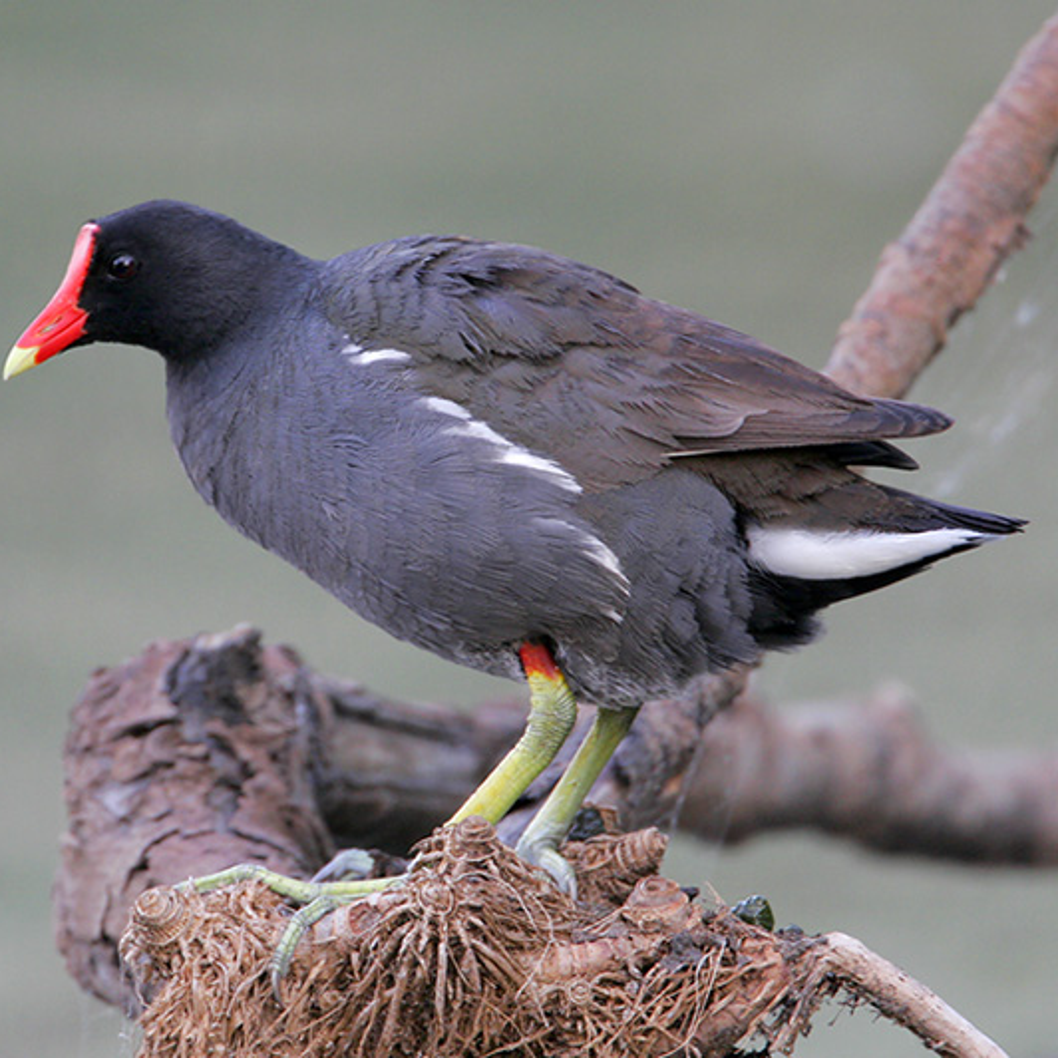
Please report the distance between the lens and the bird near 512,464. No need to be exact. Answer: 73 cm
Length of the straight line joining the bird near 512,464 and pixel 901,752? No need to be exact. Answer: 39 cm
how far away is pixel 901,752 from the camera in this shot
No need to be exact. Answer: 106 cm
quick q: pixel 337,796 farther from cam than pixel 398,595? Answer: yes
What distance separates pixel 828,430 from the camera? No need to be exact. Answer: 72 cm
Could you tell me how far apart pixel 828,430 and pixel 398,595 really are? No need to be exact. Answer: 14 cm
